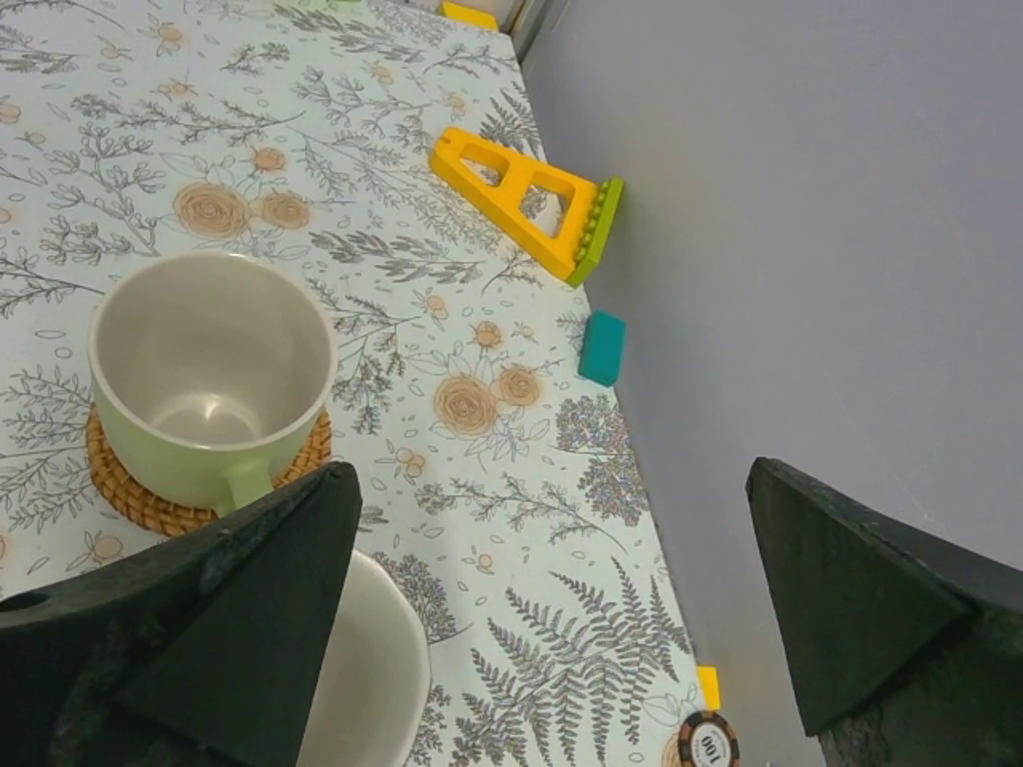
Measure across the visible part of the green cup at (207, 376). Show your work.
Actual span ≈ 8.0 cm
Edges: (96, 310), (307, 437)
Apparent span = √((307 - 96)² + (437 - 310)²) = 246 px
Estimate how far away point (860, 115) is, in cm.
35.9
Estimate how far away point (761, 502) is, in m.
0.14
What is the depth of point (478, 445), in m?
0.40
